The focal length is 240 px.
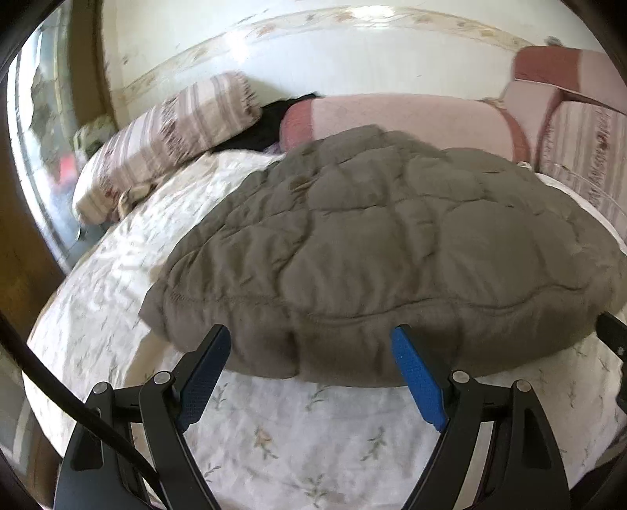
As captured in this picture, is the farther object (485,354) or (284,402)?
(284,402)

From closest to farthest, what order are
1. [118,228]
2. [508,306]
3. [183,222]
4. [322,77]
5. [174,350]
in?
[508,306]
[174,350]
[183,222]
[118,228]
[322,77]

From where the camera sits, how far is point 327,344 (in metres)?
0.13

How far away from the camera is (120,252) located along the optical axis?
0.41 metres

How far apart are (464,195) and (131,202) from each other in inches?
31.70

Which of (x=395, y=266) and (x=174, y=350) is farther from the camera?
(x=174, y=350)

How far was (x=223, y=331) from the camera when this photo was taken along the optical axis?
10.9 cm

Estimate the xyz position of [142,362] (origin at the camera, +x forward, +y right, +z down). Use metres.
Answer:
(0.179, -0.165, 0.097)

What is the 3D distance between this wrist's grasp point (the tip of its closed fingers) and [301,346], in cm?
1.5

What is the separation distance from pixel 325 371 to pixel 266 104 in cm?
97.7

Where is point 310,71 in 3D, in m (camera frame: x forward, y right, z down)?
(0.705, -0.006, -0.720)

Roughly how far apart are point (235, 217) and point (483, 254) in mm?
225

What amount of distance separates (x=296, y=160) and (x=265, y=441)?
306mm

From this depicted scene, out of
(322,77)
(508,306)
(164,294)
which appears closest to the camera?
(508,306)

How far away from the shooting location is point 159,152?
22.71 inches

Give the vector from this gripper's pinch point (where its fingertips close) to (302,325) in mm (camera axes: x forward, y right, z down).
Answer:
(3, -5, 1)

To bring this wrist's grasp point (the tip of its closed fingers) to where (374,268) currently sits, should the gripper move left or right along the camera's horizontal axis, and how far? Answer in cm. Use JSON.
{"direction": "right", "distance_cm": 3.7}

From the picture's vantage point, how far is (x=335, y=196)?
203 mm

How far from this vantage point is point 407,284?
130 mm

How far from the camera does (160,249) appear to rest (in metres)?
0.37

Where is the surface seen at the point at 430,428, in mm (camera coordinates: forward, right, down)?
(126, 83, 117)

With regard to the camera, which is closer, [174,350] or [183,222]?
[174,350]

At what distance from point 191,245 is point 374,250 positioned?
15.8 cm

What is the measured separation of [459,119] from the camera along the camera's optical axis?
0.52 m

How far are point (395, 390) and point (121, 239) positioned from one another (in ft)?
2.11

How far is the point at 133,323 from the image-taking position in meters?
0.24

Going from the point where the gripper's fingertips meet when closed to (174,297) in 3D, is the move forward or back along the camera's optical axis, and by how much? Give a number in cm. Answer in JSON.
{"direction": "forward", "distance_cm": 2.3}
